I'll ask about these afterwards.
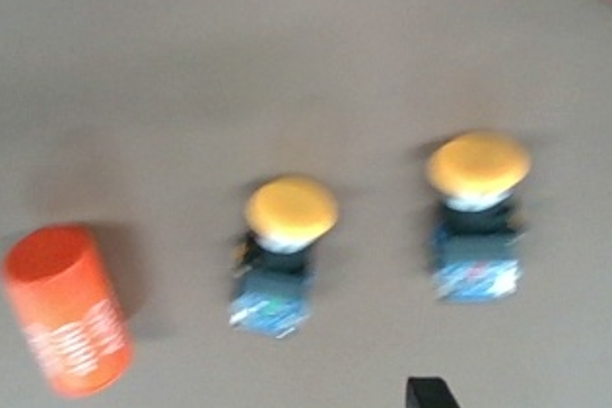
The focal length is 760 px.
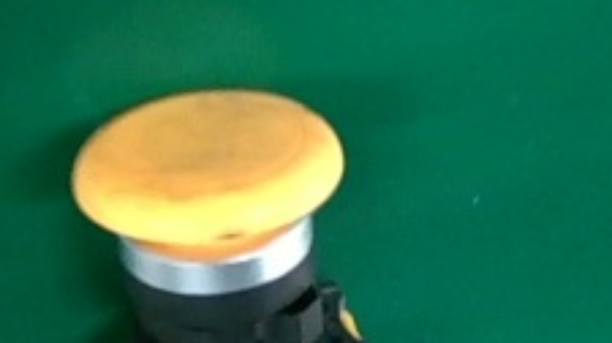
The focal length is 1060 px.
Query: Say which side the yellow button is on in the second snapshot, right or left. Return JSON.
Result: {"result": "left"}
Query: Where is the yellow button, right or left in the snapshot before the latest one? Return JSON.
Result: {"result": "right"}
